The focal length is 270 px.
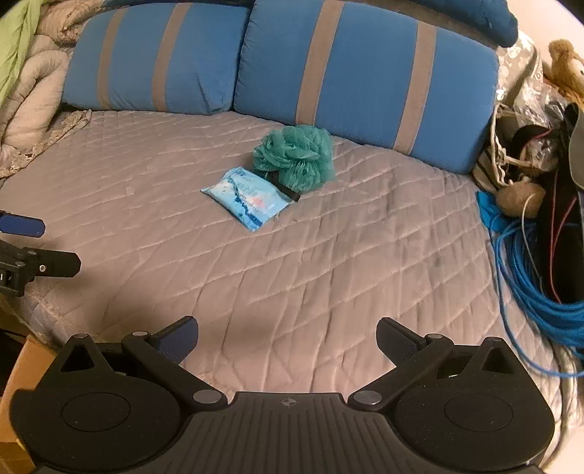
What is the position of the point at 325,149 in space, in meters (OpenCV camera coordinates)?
(0.050, -0.143, 0.358)

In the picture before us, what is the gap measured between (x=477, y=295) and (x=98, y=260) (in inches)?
19.02

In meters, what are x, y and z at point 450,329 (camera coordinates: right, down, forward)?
(0.182, 0.086, 0.261)

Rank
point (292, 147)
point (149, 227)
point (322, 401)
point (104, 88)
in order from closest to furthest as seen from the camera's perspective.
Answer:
point (322, 401)
point (149, 227)
point (292, 147)
point (104, 88)

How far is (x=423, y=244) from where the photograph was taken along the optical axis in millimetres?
344

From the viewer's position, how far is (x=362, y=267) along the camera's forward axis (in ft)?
1.001

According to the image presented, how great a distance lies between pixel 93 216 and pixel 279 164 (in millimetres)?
281

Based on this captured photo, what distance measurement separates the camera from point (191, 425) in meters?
0.050

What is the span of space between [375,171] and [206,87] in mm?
414

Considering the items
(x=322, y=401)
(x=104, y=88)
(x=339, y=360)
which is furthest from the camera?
(x=104, y=88)

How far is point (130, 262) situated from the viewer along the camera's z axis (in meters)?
0.280

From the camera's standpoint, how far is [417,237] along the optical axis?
353 millimetres

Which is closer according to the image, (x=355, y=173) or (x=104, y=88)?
(x=355, y=173)

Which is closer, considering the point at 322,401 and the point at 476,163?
the point at 322,401

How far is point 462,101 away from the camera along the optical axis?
1.332ft

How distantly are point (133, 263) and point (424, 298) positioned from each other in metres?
0.337

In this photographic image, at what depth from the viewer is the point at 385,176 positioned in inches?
17.27

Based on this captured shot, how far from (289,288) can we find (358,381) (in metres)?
0.117

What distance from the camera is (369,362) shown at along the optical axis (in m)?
0.234

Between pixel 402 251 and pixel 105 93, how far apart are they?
0.804 metres

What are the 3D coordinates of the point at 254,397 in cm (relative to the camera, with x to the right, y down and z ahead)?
(-0.9, 3.7, 6.3)

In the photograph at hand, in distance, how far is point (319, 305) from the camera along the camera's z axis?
269 mm

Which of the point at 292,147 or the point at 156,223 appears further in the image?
the point at 292,147
